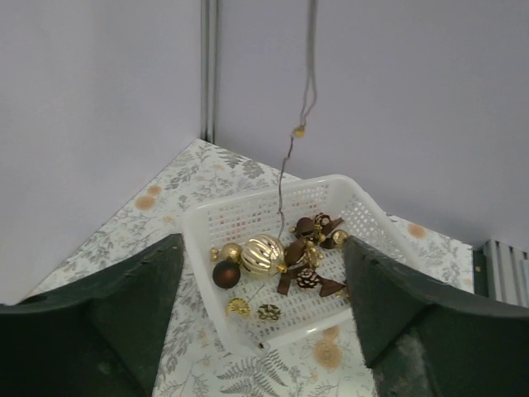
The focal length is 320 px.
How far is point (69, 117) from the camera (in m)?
0.452
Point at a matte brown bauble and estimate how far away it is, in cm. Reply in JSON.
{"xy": [226, 272], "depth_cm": 53.2}
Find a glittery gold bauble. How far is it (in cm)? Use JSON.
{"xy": [263, 251], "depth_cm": 53.6}
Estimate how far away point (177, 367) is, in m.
0.465
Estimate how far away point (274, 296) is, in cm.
56.1
